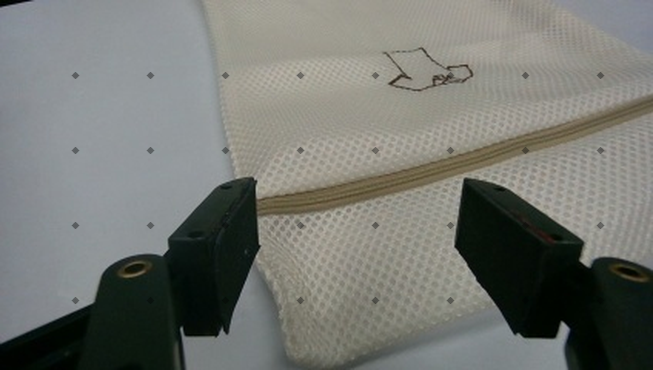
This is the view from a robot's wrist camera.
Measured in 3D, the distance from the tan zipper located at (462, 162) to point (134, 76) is 23.4 centimetres.
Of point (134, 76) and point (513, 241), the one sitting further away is point (134, 76).
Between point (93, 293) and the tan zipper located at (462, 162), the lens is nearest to point (93, 293).
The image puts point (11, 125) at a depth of 20.9 centimetres.
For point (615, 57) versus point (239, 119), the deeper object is point (615, 57).
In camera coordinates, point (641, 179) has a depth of 16.9 centimetres.
